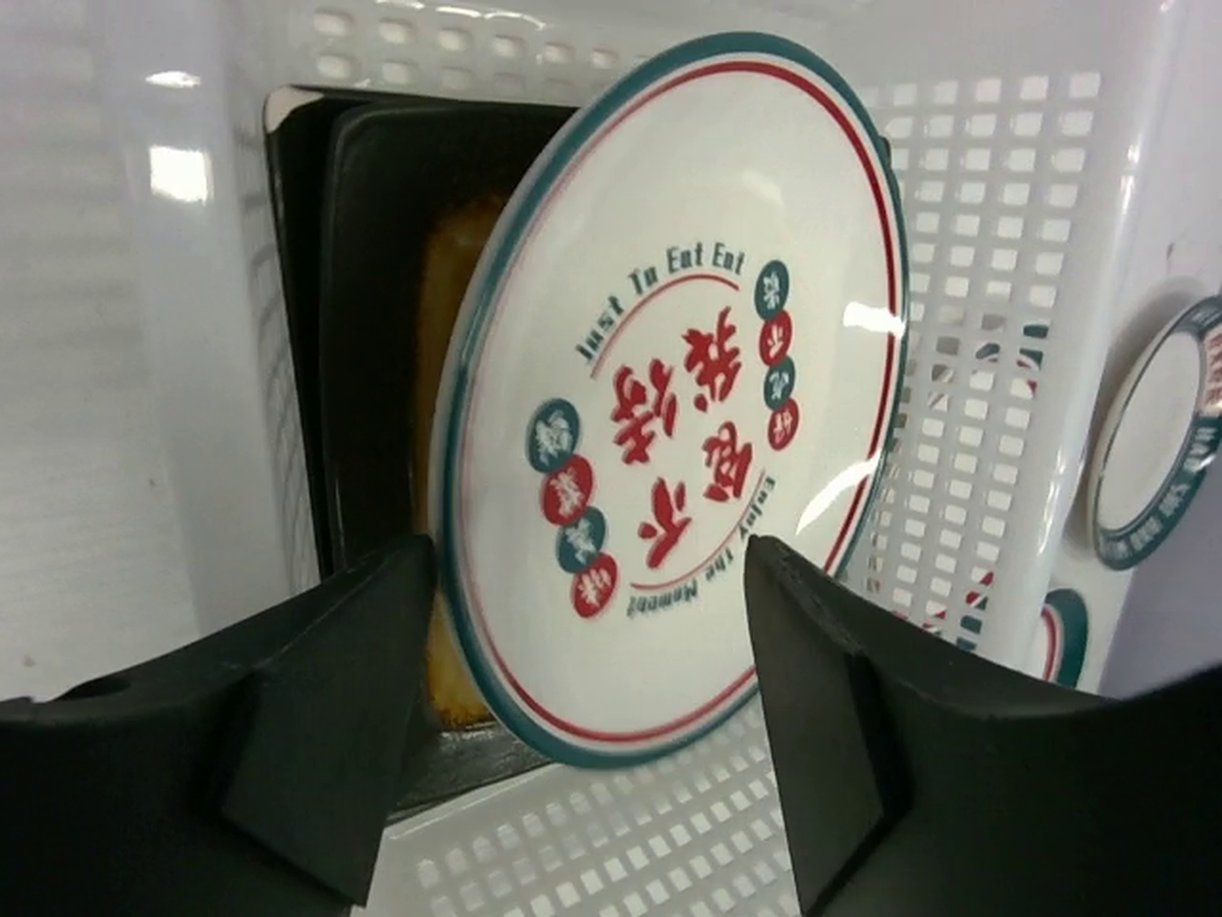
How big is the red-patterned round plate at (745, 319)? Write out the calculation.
Actual size ~ 19.7 cm
Edges: (552, 755), (782, 40)
Size in the image = sqrt((782 - 552)**2 + (755 - 40)**2) = 751 px
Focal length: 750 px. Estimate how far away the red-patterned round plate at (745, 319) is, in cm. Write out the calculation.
Depth = focal length * actual size / size in the image = 750 * 19.7 / 751 = 19.7 cm
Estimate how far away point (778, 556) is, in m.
0.127
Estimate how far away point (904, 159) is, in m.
0.255
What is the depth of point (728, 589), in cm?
24.6
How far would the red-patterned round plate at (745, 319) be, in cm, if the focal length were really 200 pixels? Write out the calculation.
Depth = focal length * actual size / size in the image = 200 * 19.7 / 751 = 5.2 cm
